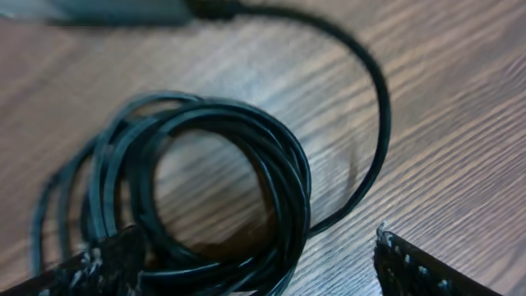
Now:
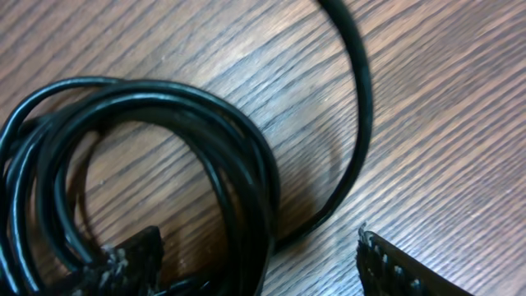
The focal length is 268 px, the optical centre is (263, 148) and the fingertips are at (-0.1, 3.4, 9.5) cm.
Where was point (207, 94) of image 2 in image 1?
[264, 114]
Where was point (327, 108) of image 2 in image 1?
[348, 131]
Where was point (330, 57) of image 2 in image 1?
[354, 92]
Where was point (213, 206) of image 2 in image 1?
[257, 200]
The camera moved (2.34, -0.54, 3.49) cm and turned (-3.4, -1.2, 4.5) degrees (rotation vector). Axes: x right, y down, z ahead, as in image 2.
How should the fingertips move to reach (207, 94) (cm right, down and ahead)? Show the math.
In image 1: (264, 114)
Lens distortion: small
Without the rotation = (264, 114) rotated by (3.4, 1.2, -4.5) degrees = (266, 98)
Shift in x = 266 - 207 = 59 px
Pixels from centre = 266 - 263 = 3 px
Depth = (focal length × move right - pixels from centre × move ahead) / shift = (268 × 2.34 - 3 × 3.49) / 59 = (627.12 - 10.47) / 59 = 616.65 / 59 = 10.5 cm
Right of the camera = (x - centre x) × depth / focal length = (207 - 263) × 10.5 / 268 = -2.2 cm
Down from the camera = (y - centre y) × depth / focal length = (94 - 148) × 10.5 / 268 = -2.1 cm
Offset = (right, down, depth) - fingertips = (-2.2, -2.1, 10.5) - (-0.1, 3.4, 9.5) = (-2.1, -5.5, 1.0) cm
Between the fingers? no
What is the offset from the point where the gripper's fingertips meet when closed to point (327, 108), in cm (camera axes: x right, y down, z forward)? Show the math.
In image 1: (348, 131)
Lens distortion: small
Without the rotation = (348, 131) rotated by (3.4, 1.2, -4.5) degrees = (353, 108)
Shift in x = 353 - 327 = 26 px
Pixels from centre = 353 - 263 = 90 px
Depth = (focal length × move right - pixels from centre × move ahead) / shift = (268 × 2.34 - 90 × 3.49) / 26 = (627.12 - 314.1) / 26 = 313.02 / 26 = 12.0 cm
Right of the camera = (x - centre x) × depth / focal length = (327 - 263) × 12.0 / 268 = 2.9 cm
Down from the camera = (y - centre y) × depth / focal length = (108 - 148) × 12.0 / 268 = -1.8 cm
Offset = (right, down, depth) - fingertips = (2.9, -1.8, 12.0) - (-0.1, 3.4, 9.5) = (3.0, -5.2, 2.5) cm
Between the fingers? no
